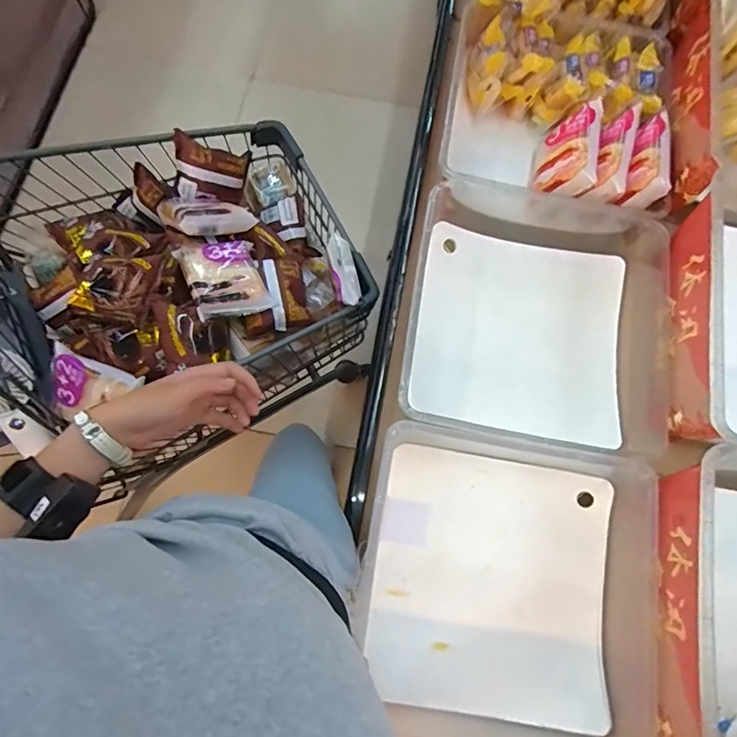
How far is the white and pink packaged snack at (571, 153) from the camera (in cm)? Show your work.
Edges: (586, 101), (573, 196)
Physical size: about 12.9 cm
Size in pixels = sqrt((586 - 573)^2 + (196 - 101)^2) = 96 px
Focal length: about 470 px
Depth = focal length * physical size / size in pixels = 470 * 12.9 / 96 = 63.2 cm
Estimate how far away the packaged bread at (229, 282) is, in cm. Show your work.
Edges: (172, 235), (272, 307)
Physical size: about 16.4 cm
Size in pixels = sqrt((272 - 172)^2 + (307 - 235)^2) = 123 px
Depth = focal length * physical size / size in pixels = 470 * 16.4 / 123 = 62.7 cm
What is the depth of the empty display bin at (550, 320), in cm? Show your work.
Edges: (532, 193), (532, 440)
Physical size: about 31.4 cm
Size in pixels = 440 - 193 = 247 px
Depth = focal length * physical size / size in pixels = 470 * 31.4 / 247 = 59.7 cm
